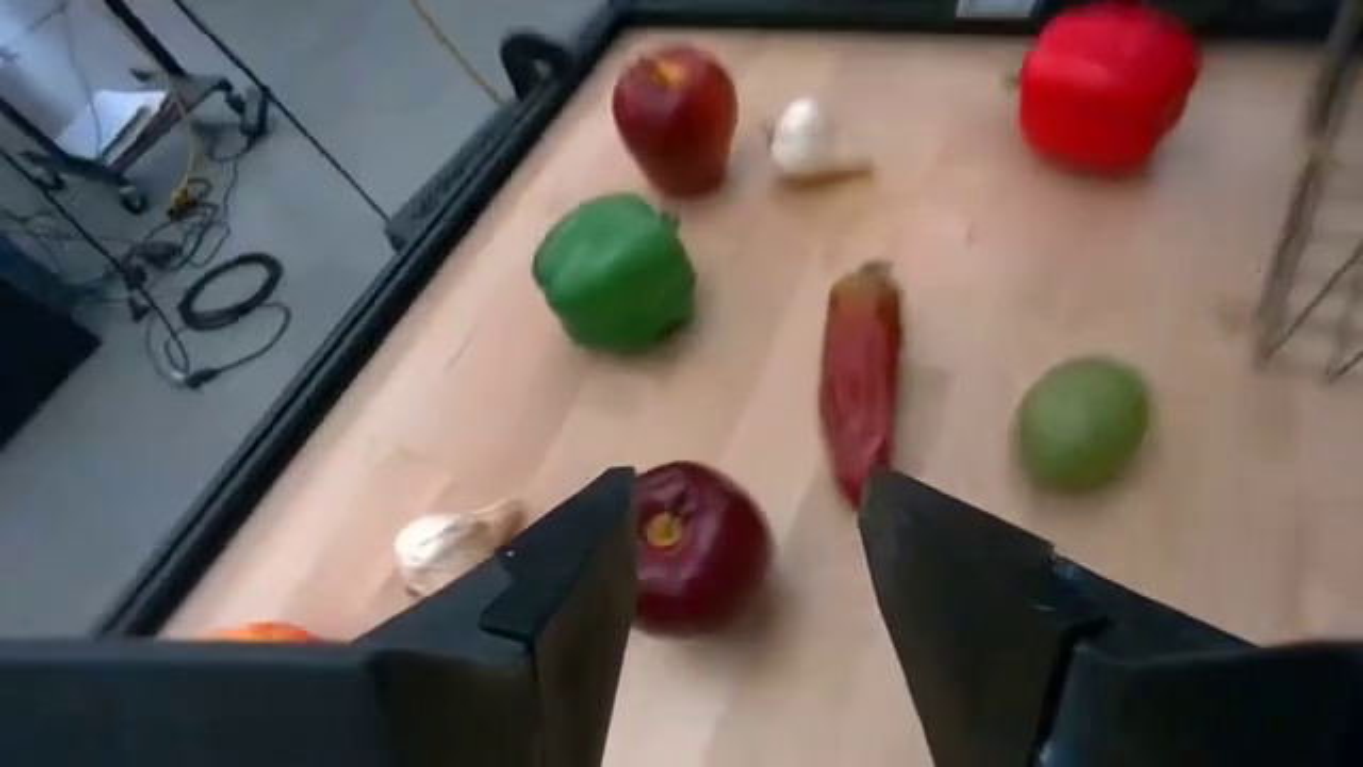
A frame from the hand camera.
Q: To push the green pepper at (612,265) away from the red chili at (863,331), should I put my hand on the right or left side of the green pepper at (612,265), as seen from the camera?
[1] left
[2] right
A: [2]
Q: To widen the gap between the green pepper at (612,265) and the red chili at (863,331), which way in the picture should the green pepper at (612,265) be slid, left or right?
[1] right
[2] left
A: [2]
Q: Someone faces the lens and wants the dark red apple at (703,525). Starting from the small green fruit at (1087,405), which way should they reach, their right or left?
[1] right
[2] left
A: [1]
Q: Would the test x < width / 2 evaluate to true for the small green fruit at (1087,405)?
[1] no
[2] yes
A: [1]
